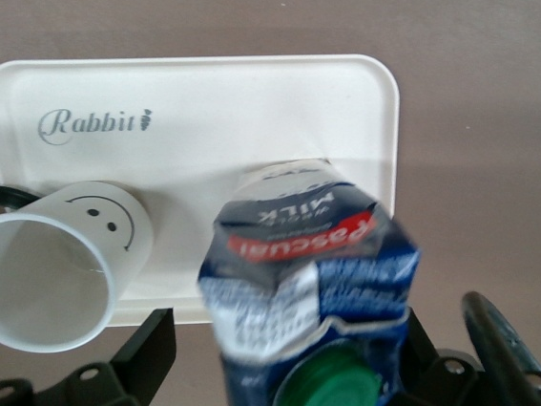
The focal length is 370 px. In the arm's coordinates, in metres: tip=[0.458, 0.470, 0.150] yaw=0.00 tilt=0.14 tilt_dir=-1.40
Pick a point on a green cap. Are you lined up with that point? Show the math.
Green cap: at (334, 377)
Going straight down, the gripper lands at: (288, 205)
Error right in the picture: about 0.016 m
Error up in the picture: about 0.019 m, ignoring height (the point only appears below the landing spot because of the viewpoint)
Picture right, in the arm's axes = (cos(yaw), sin(yaw)) = (cos(0.00), sin(0.00)) = (1.000, 0.000)
Picture up, in the arm's axes = (-sin(yaw), cos(yaw)) = (0.000, 1.000)
Move = error right * picture right + error up * picture up = 0.016 * (1.000, 0.000) + 0.019 * (0.000, 1.000) = (0.016, 0.019) m
Goal = tip + move = (0.458, 0.470) + (0.016, 0.019) = (0.474, 0.489) m
Distance to move = sqrt(0.016^2 + 0.019^2) = 0.025 m
Lined up (within 0.02 m)? 0.025 >= 0.02, so no
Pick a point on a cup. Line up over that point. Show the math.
Cup: at (74, 267)
Going straight down, the gripper lands at: (288, 205)
Error right in the picture: about -0.168 m
Error up in the picture: about -0.039 m
Picture right, in the arm's axes = (cos(yaw), sin(yaw)) = (cos(0.00), sin(0.00)) = (1.000, 0.000)
Picture up, in the arm's axes = (-sin(yaw), cos(yaw)) = (0.000, 1.000)
Move = error right * picture right + error up * picture up = -0.168 * (1.000, 0.000) + (-0.039) * (0.000, 1.000) = (-0.168, -0.039) m
Goal = tip + move = (0.458, 0.470) + (-0.168, -0.039) = (0.290, 0.431) m
Distance to move = sqrt((-0.168)^2 + (-0.039)^2) = 0.172 m
Lined up to begin with (within 0.02 m)? 0.172 >= 0.02, so no
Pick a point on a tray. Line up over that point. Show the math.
Tray: at (173, 129)
Going straight down, the gripper lands at: (288, 205)
Error right in the picture: about -0.087 m
Error up in the picture: about 0.065 m
Picture right, in the arm's axes = (cos(yaw), sin(yaw)) = (cos(0.00), sin(0.00)) = (1.000, 0.000)
Picture up, in the arm's axes = (-sin(yaw), cos(yaw)) = (0.000, 1.000)
Move = error right * picture right + error up * picture up = -0.087 * (1.000, 0.000) + 0.065 * (0.000, 1.000) = (-0.087, 0.065) m
Goal = tip + move = (0.458, 0.470) + (-0.087, 0.065) = (0.371, 0.535) m
Distance to move = sqrt((-0.087)^2 + 0.065^2) = 0.109 m
Lined up to begin with (within 0.02 m)? 0.109 >= 0.02, so no
